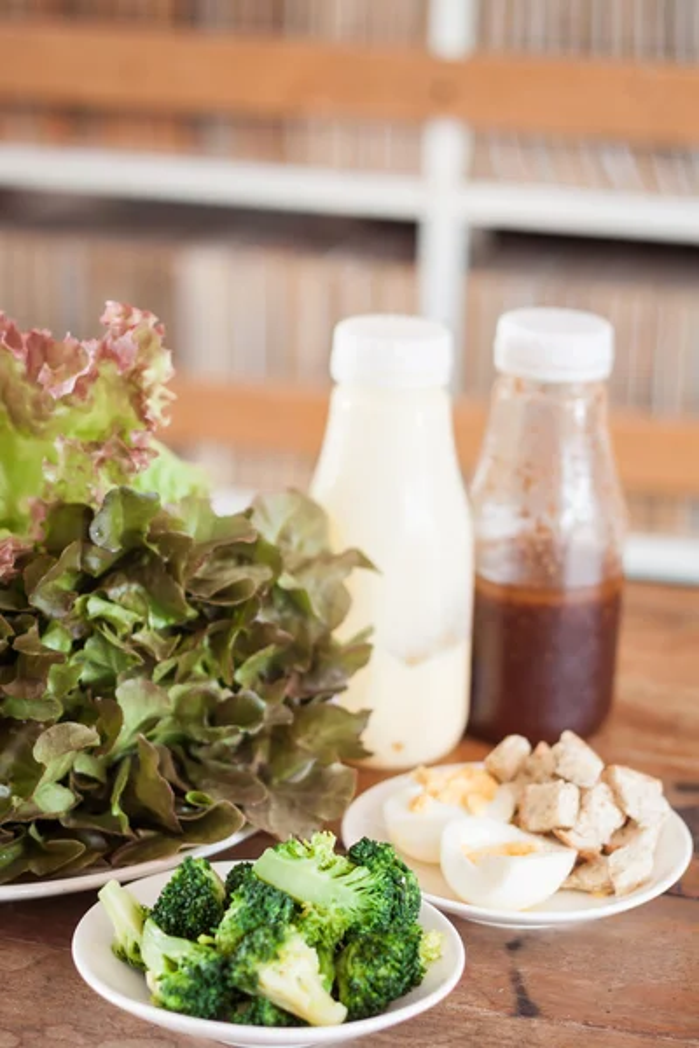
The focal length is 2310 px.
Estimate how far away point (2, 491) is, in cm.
78.1
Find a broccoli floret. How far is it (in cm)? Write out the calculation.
Location: (345, 881)
Endpoints: (259, 858), (418, 903)
Apparent size = sqrt((418 - 259)^2 + (903 - 858)^2) = 165 px
Actual size ≈ 5.0 cm
Depth = focal length * actual size / apparent size = 2310 * 5.0 / 165 = 70.0 cm
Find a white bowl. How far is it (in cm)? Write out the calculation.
Location: (140, 1006)
Endpoints: (77, 968), (444, 996)
Apparent size = sqrt((444 - 77)^2 + (996 - 968)^2) = 368 px
Actual size ≈ 10.9 cm
Depth = focal length * actual size / apparent size = 2310 * 10.9 / 368 = 68.4 cm
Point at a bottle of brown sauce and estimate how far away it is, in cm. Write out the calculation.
Location: (546, 533)
Endpoints: (539, 739), (553, 310)
Apparent size = sqrt((553 - 539)^2 + (739 - 310)^2) = 429 px
Actual size ≈ 16.5 cm
Depth = focal length * actual size / apparent size = 2310 * 16.5 / 429 = 88.8 cm
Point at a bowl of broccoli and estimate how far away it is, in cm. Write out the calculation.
Location: (273, 945)
Endpoints: (74, 952), (458, 942)
Apparent size = sqrt((458 - 74)^2 + (952 - 942)^2) = 384 px
Actual size ≈ 11.4 cm
Depth = focal length * actual size / apparent size = 2310 * 11.4 / 384 = 68.6 cm
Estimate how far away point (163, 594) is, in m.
0.789
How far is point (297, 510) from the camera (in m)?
0.874
